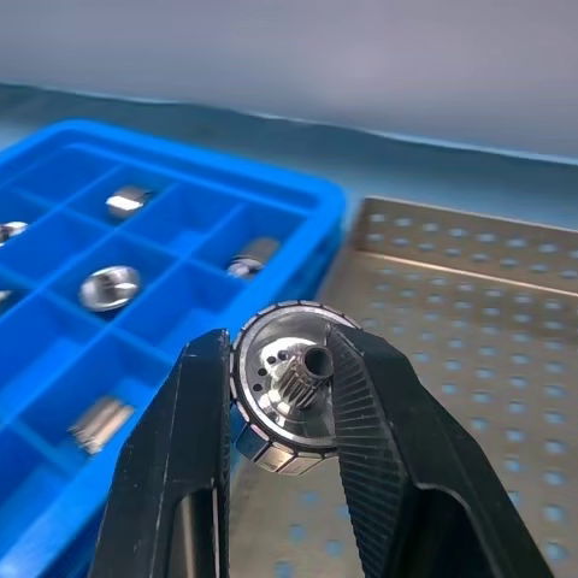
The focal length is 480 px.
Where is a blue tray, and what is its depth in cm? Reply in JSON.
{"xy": [75, 363], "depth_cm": 21.9}
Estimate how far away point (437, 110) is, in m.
0.38
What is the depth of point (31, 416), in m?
0.21
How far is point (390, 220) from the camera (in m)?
0.30
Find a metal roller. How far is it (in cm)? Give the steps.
Position in the image: (289, 385)
Opposite edges: (270, 471), (303, 301)
Apparent span = √((303 - 270)² + (471 - 301)²) = 173 px
Actual span ≈ 3.7 cm
Depth = focal length · actual span / apparent span = 480 · 3.7 / 173 = 10.3 cm
